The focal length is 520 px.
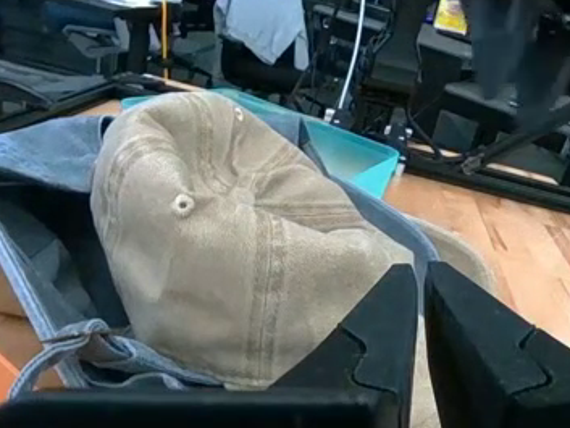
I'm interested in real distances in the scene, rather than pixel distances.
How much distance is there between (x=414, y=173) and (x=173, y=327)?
59.1cm

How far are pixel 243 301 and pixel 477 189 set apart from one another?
0.613 m

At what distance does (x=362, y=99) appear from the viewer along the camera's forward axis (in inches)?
27.50

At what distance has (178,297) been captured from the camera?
216 mm

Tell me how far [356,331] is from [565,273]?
566 millimetres

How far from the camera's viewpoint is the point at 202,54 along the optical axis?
3.539 metres

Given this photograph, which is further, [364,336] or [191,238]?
[191,238]

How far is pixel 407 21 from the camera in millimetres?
644

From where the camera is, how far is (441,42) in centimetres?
120.0

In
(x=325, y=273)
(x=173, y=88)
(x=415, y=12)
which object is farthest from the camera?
(x=173, y=88)

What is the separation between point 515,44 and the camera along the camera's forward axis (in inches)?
10.34

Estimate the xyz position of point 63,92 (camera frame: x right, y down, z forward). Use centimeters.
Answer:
(-26.7, -15.0, 68.7)

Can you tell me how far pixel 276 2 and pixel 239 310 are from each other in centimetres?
339.2

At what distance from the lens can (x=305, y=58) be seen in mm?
3415

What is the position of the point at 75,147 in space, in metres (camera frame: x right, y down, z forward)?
(-0.126, -0.041, 0.342)

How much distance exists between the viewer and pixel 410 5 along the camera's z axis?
63.4 centimetres

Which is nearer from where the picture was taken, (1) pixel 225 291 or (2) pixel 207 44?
(1) pixel 225 291

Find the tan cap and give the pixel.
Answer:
(223, 225)
